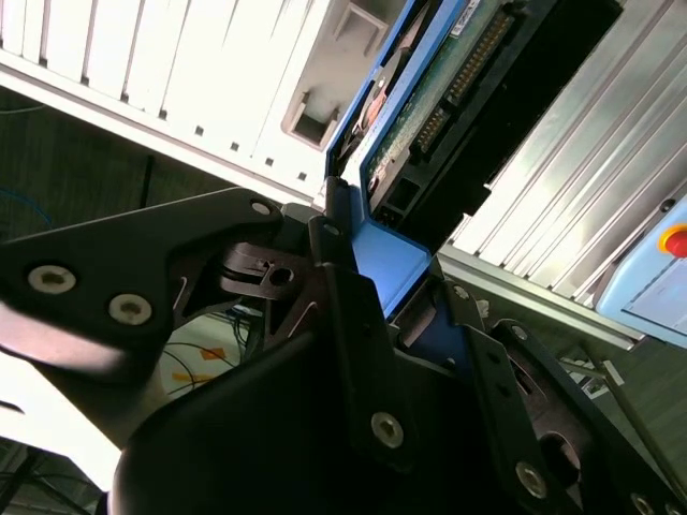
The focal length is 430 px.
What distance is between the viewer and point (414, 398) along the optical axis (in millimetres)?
84

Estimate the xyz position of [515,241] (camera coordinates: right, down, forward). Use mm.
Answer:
(214, -16, 523)

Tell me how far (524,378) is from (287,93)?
0.389 meters

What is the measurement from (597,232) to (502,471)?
0.533 metres

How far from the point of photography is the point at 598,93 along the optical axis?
0.431m

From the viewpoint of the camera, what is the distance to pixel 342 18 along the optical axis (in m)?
0.363

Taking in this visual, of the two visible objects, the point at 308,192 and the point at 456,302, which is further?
the point at 308,192

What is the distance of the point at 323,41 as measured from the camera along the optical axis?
0.398 meters

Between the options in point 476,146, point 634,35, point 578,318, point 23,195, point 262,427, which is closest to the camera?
point 262,427

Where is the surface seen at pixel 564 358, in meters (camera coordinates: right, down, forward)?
(0.894, 0.420, 1.704)

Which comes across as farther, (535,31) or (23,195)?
(23,195)

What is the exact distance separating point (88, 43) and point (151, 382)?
46.0 cm

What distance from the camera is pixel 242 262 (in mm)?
107

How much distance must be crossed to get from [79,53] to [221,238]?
0.437 meters

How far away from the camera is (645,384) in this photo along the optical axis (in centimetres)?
182.4

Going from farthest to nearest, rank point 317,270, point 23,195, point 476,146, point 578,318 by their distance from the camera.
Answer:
1. point 23,195
2. point 578,318
3. point 476,146
4. point 317,270

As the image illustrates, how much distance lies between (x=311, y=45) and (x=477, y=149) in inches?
13.52

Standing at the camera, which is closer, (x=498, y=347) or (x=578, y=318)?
(x=498, y=347)

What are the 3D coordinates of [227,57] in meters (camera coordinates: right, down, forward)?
(-0.114, -0.194, 0.414)

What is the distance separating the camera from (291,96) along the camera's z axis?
43.3cm

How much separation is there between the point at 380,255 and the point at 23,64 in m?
0.472

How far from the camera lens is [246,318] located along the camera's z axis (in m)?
1.393

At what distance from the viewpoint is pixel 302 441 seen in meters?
0.066
